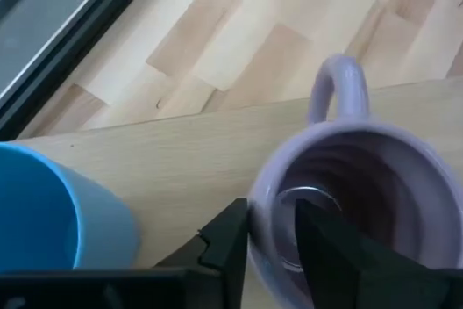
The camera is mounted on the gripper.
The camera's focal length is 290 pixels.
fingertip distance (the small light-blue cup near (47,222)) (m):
0.154
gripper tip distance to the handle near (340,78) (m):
0.063
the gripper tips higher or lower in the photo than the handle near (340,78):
lower
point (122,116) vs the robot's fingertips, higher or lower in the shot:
higher
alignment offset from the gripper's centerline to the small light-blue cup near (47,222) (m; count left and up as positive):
(+0.136, -0.042)
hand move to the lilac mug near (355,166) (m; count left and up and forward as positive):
(-0.043, +0.005, +0.033)
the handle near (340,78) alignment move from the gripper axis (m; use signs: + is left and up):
(-0.030, +0.047)
